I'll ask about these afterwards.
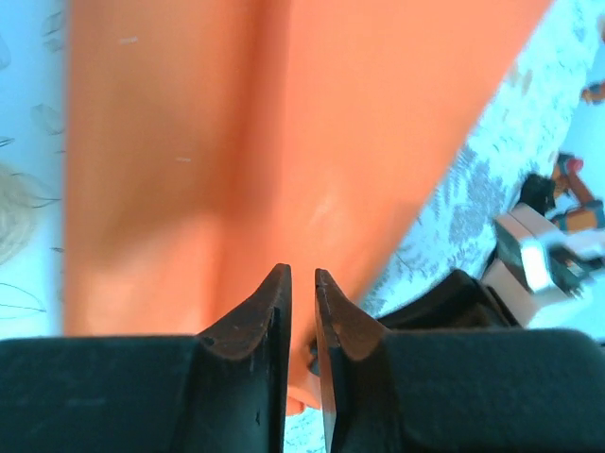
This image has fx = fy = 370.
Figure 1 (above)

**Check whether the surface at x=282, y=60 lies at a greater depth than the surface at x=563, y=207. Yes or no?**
no

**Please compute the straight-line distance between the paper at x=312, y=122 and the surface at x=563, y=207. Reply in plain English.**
I get 66.9 cm.

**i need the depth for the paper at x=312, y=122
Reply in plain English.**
20.0 cm from the camera.

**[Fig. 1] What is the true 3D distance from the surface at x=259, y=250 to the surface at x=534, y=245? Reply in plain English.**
~15.7 cm

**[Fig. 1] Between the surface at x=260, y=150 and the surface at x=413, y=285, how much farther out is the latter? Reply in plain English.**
It's 18.5 cm deeper.

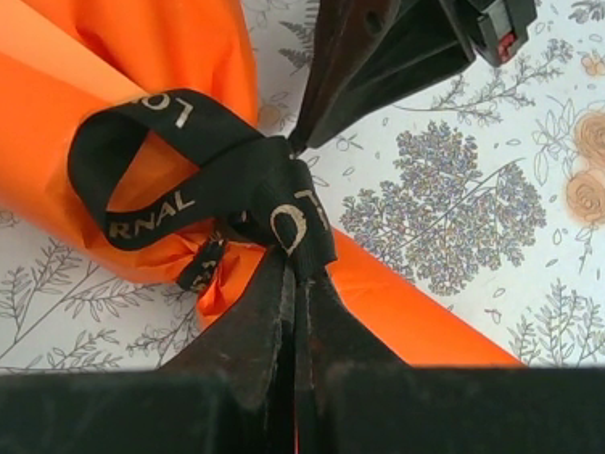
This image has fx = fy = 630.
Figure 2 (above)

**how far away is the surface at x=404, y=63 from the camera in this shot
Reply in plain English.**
Roughly 25.0 cm.

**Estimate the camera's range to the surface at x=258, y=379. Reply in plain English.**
Depth: 7.5 cm.

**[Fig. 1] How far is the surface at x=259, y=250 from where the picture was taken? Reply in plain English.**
That's 21.3 cm.

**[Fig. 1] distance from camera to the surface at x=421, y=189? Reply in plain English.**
Close to 27.5 cm.

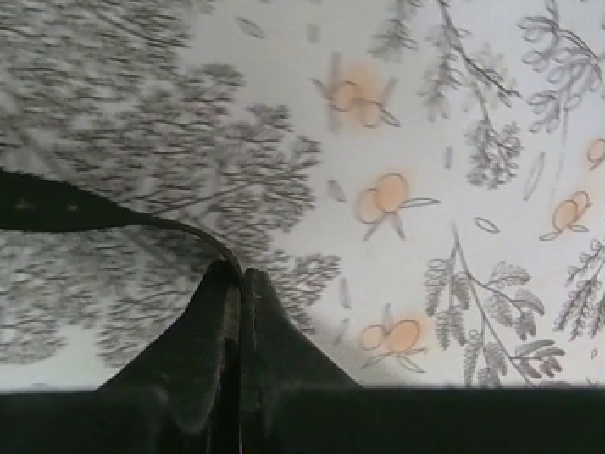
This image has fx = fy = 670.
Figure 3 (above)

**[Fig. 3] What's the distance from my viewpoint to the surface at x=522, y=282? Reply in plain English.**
It's about 20.8 cm away.

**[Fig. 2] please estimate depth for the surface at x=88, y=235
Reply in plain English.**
It's roughly 23.7 cm from the lens.

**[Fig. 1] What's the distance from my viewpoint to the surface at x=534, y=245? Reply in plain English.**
20.9 cm or so.

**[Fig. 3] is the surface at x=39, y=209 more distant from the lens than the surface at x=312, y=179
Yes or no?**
no

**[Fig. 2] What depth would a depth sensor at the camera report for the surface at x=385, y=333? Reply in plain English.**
Close to 22.6 cm.

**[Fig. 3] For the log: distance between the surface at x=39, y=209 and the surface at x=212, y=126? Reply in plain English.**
3.8 cm or so.

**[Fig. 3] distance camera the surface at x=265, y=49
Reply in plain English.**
It's about 13.4 cm away.

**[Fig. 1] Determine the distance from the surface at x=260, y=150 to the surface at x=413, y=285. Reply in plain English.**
approx 25.1 cm

